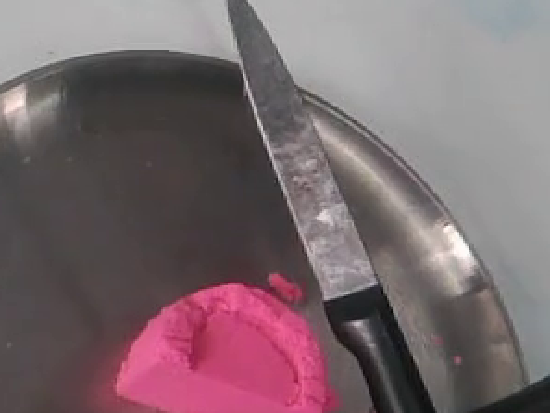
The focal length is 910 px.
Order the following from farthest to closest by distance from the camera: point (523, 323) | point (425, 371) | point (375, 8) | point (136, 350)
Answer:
point (375, 8) > point (523, 323) > point (425, 371) > point (136, 350)

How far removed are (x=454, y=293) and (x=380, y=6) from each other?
0.507 feet

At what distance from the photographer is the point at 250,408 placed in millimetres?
301

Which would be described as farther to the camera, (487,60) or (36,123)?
(487,60)

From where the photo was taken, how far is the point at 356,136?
390 mm

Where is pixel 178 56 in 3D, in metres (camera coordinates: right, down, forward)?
(-0.038, -0.060, 0.363)

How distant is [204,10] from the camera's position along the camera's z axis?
1.333 feet

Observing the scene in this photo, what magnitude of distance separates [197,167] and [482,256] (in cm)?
13.9

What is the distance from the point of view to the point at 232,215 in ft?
1.169

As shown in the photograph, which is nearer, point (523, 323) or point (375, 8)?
point (523, 323)

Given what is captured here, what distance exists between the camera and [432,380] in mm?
365

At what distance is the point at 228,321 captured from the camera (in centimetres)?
30.3

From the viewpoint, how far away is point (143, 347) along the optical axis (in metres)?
0.299

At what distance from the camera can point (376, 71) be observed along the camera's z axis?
0.436 metres

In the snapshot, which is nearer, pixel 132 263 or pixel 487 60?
pixel 132 263

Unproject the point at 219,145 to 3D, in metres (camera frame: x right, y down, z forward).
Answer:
(-0.022, -0.024, 0.366)

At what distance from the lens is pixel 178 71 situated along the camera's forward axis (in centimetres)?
36.3

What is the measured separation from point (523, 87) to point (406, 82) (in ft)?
0.231

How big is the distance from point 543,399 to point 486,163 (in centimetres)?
21.1

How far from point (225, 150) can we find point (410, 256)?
0.089m

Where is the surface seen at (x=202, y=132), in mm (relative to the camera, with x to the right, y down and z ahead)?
(-29, -30, 364)

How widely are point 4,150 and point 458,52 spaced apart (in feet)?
0.795

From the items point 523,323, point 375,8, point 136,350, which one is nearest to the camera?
point 136,350
